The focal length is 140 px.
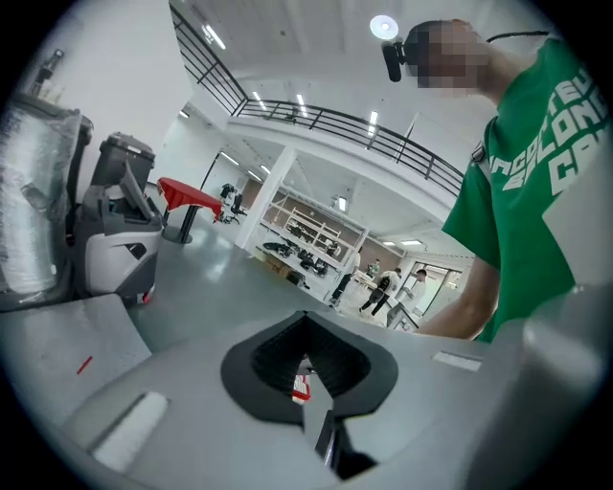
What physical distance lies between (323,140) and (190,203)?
8.091 feet

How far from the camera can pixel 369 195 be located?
3541 mm

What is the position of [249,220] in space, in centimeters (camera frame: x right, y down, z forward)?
(-114.4, -49.8, 284.6)

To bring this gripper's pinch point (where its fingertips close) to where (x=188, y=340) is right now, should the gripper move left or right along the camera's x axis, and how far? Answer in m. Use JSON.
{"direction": "left", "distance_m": 0.844}

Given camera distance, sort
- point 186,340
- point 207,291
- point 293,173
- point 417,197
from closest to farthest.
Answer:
point 186,340
point 207,291
point 417,197
point 293,173

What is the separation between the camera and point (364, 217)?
546.4 centimetres

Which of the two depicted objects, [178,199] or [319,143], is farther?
[319,143]

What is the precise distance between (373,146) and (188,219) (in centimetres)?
347.2

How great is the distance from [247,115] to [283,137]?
212.9 centimetres

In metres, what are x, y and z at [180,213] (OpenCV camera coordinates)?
(-2.775, -0.691, 2.616)

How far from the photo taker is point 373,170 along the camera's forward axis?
2241 millimetres

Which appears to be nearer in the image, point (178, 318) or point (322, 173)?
point (178, 318)

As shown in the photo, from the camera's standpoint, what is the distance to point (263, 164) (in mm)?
5391

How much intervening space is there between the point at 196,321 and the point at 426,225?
4.386 metres

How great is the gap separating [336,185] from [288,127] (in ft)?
7.144

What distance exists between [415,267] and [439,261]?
150.2 cm

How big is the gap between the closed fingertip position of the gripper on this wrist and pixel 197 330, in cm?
129.6

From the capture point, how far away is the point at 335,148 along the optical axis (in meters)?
2.394

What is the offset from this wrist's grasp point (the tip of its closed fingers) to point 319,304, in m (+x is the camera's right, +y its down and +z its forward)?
(0.246, 1.039, 2.411)

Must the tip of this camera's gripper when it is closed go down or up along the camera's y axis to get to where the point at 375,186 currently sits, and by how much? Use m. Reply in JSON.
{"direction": "up", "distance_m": 1.121}

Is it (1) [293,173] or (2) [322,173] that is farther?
(1) [293,173]

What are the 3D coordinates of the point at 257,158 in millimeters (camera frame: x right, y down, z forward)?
(-1908, -3432, 5108)

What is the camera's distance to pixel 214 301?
1271mm

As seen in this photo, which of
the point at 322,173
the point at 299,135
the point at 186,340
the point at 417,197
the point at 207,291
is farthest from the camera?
the point at 322,173

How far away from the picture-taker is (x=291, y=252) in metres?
3.105

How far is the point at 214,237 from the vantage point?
2702mm

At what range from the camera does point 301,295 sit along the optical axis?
8.245 feet
